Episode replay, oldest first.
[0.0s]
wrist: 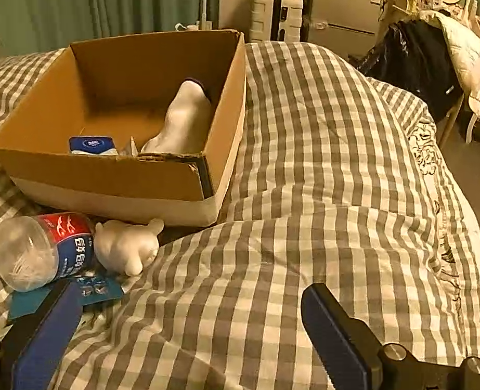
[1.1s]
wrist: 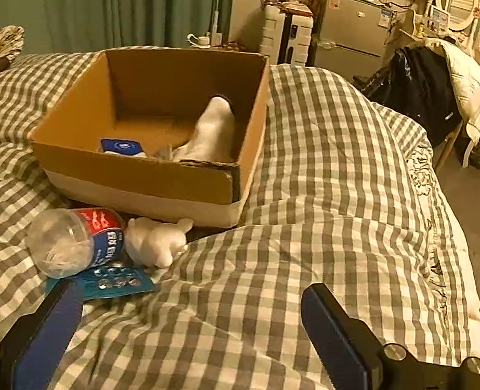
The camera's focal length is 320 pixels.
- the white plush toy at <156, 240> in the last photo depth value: 286 mm.
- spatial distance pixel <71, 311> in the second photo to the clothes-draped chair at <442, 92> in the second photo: 1234 mm.
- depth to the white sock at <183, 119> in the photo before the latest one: 300 mm.
